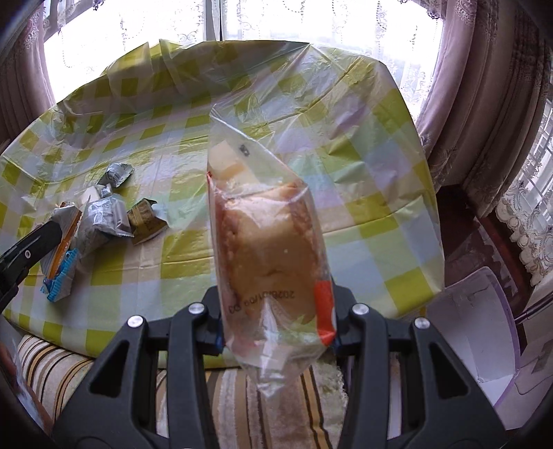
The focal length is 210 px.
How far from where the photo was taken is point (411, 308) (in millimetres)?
177

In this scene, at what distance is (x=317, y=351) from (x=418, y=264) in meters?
0.202

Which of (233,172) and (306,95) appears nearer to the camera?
(233,172)

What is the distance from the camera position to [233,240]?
8.3 centimetres

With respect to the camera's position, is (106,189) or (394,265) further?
(106,189)

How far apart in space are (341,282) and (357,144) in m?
0.199

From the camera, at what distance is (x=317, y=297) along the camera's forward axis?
76mm

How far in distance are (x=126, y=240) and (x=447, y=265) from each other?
1394 millimetres

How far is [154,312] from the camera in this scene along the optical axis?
0.166m

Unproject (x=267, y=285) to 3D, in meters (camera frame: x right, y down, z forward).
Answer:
(-0.005, 0.026, 0.077)

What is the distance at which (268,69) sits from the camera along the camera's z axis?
44.2 cm

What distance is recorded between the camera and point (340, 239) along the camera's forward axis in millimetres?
228

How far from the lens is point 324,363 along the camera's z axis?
0.158m

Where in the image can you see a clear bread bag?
(269,248)

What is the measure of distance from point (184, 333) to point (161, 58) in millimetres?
621

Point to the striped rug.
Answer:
(51, 359)

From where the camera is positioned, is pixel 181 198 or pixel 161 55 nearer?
pixel 181 198

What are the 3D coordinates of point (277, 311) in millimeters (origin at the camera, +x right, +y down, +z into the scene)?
(-1, 36, 74)

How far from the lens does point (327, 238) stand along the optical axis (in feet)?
0.747
